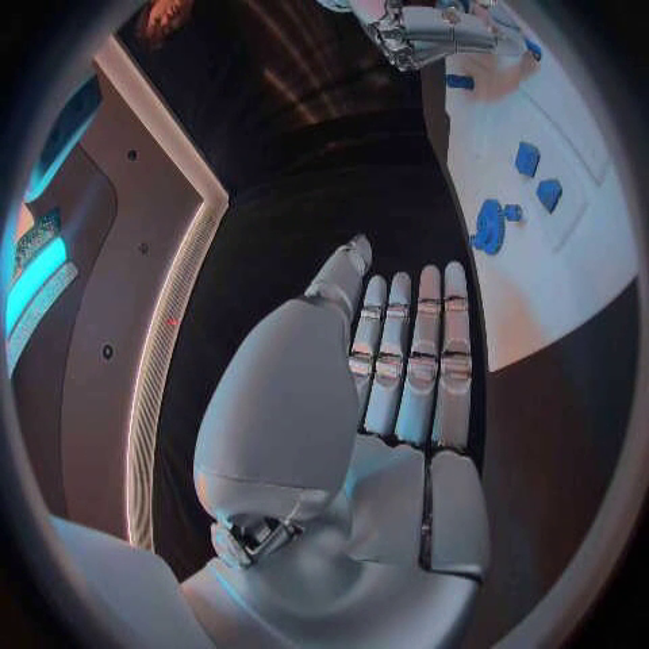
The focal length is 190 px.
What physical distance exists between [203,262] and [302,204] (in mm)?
1178

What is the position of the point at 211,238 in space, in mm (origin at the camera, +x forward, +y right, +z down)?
(1592, -1186, -703)

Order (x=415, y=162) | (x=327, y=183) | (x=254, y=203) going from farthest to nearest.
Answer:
(x=254, y=203)
(x=327, y=183)
(x=415, y=162)

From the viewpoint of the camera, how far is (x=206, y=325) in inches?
47.28

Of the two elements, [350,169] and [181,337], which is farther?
[181,337]

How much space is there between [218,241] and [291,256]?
1.050m

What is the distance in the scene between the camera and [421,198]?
0.682 meters

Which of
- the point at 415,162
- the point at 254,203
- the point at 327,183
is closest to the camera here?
the point at 415,162

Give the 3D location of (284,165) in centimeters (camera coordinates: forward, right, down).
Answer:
(119.9, -32.5, -98.5)

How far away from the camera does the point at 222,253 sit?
53.78 inches

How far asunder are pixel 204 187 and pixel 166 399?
176.0 cm

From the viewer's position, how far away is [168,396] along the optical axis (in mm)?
1278

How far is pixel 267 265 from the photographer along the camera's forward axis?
3.341 ft

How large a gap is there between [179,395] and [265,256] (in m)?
1.197

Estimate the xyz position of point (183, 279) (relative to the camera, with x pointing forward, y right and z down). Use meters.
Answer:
(1.406, -1.364, -0.339)

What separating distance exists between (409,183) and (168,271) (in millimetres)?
1959

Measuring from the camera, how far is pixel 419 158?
0.724 m

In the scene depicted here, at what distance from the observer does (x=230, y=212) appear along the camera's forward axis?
1.548m

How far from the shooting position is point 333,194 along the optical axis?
3.044 feet

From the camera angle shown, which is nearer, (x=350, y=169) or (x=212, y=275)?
(x=350, y=169)

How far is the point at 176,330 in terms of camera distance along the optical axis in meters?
1.379

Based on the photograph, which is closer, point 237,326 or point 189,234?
point 237,326

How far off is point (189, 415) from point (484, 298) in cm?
162.8
